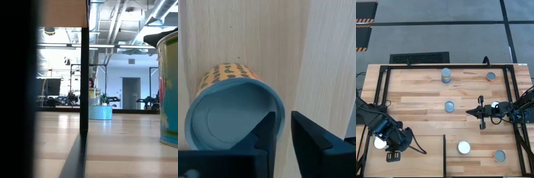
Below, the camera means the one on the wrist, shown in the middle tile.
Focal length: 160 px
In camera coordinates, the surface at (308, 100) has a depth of 17.9 cm.
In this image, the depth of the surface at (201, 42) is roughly 13.1 cm.
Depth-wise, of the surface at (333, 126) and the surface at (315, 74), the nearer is the surface at (315, 74).
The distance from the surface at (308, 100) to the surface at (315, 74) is 3.0 cm.
